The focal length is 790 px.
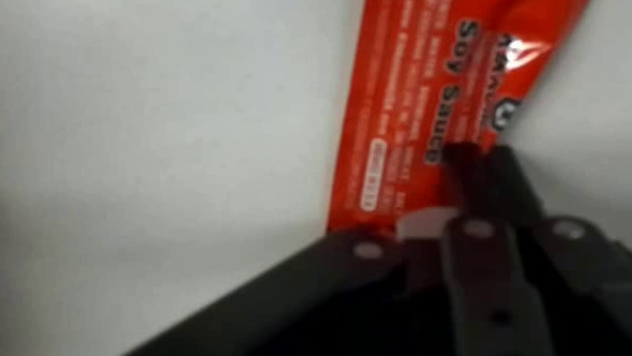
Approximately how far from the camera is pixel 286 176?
175 millimetres

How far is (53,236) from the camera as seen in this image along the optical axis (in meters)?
0.188

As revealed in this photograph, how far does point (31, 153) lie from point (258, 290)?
0.088 meters

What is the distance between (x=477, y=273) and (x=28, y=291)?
0.413 feet

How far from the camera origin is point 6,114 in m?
0.173

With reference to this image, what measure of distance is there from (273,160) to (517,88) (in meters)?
0.055

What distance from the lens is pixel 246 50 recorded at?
0.528 feet

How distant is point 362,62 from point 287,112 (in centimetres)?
2.1

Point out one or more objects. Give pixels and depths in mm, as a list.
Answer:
- orange-red soy sauce sachet [432, 48]: 153 mm

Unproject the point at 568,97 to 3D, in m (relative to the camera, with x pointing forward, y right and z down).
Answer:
(0.161, 0.052, -0.017)

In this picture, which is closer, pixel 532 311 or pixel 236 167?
pixel 532 311

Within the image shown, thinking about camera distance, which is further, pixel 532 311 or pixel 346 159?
pixel 346 159

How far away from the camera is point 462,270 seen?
115 mm

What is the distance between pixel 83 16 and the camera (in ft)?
0.525

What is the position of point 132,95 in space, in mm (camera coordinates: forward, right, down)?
(168, -39, -18)

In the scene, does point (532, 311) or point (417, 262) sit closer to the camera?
point (532, 311)

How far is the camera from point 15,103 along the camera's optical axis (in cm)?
17.1

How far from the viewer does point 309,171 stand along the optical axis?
0.570ft
